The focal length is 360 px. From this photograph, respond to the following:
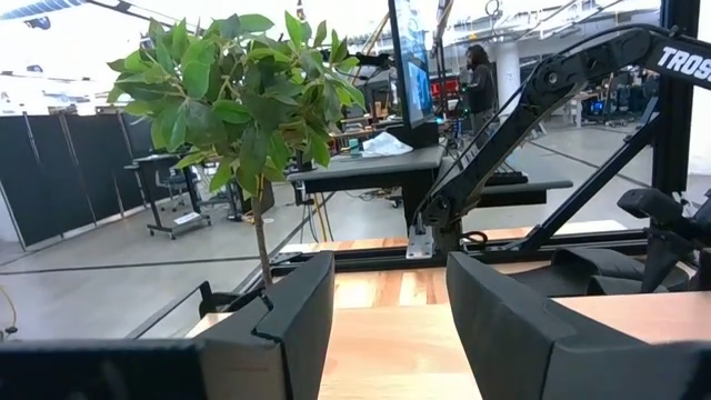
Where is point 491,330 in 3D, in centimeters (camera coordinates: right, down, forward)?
(2.9, 2.8, 7.8)

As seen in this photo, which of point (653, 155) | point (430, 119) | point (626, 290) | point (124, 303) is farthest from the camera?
point (124, 303)

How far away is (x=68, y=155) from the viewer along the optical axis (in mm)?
3785

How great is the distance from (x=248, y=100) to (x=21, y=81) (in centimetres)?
466.2

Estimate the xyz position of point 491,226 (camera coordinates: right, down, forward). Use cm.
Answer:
(32.2, 5.5, 87.1)

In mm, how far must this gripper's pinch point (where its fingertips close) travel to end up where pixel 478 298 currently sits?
31

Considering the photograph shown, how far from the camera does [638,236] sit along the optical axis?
64.7 cm

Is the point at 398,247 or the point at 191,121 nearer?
the point at 191,121

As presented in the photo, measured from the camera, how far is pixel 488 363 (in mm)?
80

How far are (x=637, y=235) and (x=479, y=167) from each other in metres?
0.340

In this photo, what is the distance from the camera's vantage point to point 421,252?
707 millimetres

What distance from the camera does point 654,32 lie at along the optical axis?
41.4 centimetres

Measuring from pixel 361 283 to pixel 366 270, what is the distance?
5.6cm

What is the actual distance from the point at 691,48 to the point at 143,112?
1.890 ft

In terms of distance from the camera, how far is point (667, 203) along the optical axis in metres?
0.387

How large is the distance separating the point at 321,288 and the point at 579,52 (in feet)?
1.656

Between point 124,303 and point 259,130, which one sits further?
point 124,303

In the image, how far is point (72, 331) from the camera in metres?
2.249

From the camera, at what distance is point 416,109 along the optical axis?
98.4cm

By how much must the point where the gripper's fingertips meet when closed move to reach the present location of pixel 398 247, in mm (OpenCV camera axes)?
(74, 74, 660)

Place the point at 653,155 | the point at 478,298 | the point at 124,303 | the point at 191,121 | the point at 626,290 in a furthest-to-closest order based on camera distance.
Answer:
the point at 124,303 → the point at 653,155 → the point at 626,290 → the point at 191,121 → the point at 478,298

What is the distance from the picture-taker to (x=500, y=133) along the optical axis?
1.782 ft

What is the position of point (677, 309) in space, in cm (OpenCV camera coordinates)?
(34.0, 11.3, 38.1)

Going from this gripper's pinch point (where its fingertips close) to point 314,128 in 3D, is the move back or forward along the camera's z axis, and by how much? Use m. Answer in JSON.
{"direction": "forward", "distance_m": 0.244}

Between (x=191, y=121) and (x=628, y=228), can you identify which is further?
(x=628, y=228)

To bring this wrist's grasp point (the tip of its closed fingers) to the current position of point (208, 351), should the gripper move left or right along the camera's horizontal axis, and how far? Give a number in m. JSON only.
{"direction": "left", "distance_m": 0.025}

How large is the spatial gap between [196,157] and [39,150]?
4.481 meters
